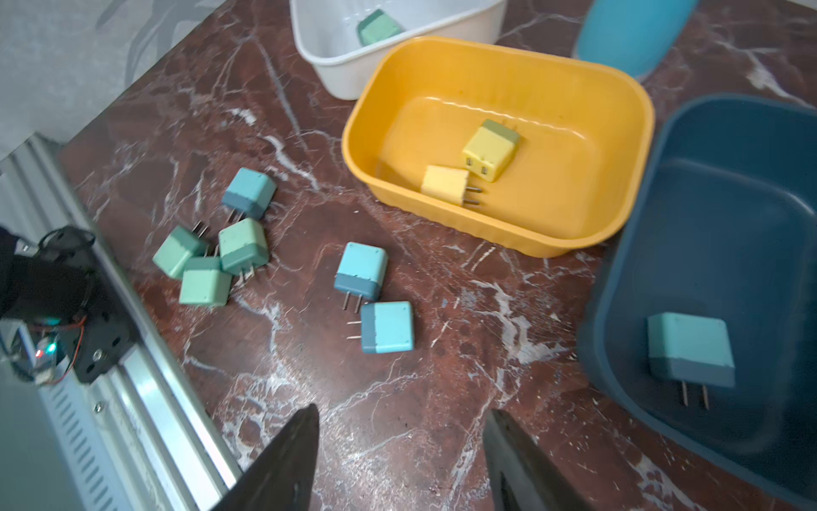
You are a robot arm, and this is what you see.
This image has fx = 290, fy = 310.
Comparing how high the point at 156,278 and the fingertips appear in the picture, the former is higher.
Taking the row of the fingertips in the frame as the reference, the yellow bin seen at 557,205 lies above it.
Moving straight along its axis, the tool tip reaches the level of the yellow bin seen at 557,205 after 21.2 cm.
